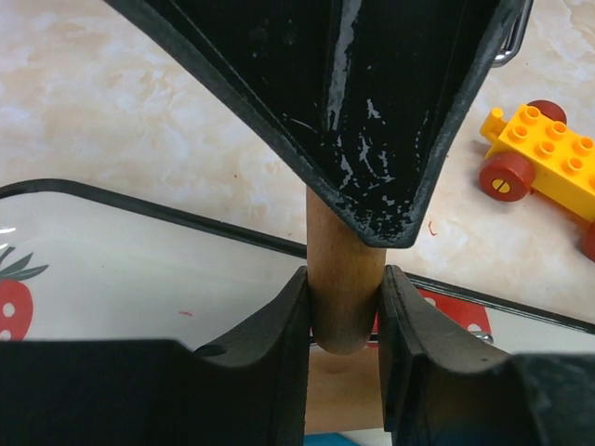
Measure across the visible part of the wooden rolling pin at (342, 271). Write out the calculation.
True span ≈ 2.2 cm
Endpoints: (308, 271), (382, 271)
Apparent span = 382 − 308 = 74 px
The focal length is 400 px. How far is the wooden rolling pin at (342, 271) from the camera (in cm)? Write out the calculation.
Distance from the camera = focal length × true span / apparent span = 400 × 2.2 / 74 = 11.9 cm
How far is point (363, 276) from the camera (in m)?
0.115
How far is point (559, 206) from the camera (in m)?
0.231
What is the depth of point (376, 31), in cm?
6.5
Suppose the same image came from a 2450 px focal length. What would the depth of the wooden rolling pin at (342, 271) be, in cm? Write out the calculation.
Distance from the camera = focal length × true span / apparent span = 2450 × 2.2 / 74 = 72.8 cm
